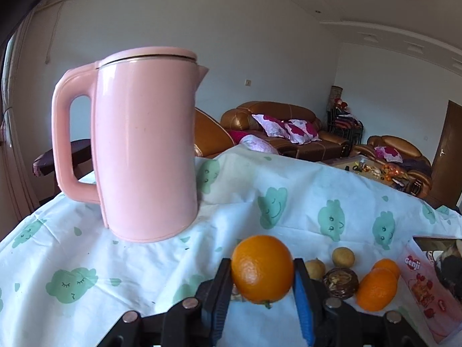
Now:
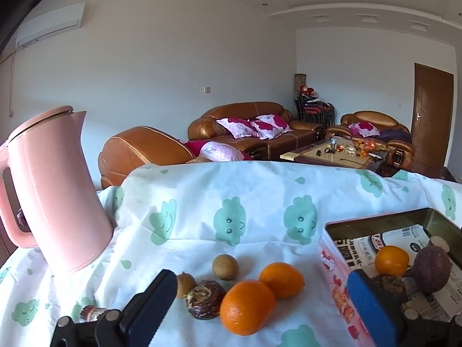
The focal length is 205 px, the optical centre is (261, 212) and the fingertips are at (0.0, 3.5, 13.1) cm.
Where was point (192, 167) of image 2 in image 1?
[293, 161]
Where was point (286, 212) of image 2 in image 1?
[375, 222]
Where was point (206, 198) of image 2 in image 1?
[311, 194]
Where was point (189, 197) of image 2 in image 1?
[298, 190]
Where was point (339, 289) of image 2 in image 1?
[421, 283]
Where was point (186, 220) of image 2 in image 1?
[293, 210]
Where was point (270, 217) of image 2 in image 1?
[363, 223]
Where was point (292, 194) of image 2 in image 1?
[379, 208]
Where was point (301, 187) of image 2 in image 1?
[385, 203]
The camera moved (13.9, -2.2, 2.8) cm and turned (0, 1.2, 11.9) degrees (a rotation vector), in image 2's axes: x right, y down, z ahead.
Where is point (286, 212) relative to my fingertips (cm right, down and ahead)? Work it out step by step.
Match in image 1: (375, 222)
Lens distortion: too large to triangulate
Estimated depth ≈ 26.1 cm
Right of the camera = (x - centre x) · depth / focal length = (286 - 261) · 26.1 / 205 = 3.2 cm
Down from the camera = (y - centre y) · depth / focal length = (212 - 212) · 26.1 / 205 = 0.0 cm
From the fingertips = (right, down, depth) - fingertips = (3.2, 0.0, 26.1) - (0.0, 3.5, 13.1) = (3.2, -3.5, 13.0) cm
Between the fingers? no
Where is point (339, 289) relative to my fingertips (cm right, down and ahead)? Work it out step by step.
Match in image 1: (421, 283)
Lens distortion: too large to triangulate
Estimated depth ≈ 16.0 cm
Right of the camera ≈ 6.7 cm
Down from the camera ≈ 6.6 cm
From the fingertips = (right, down, depth) - fingertips = (6.7, 6.6, 16.0) - (0.0, 3.5, 13.1) = (6.7, 3.1, 2.9) cm
Between the fingers? no
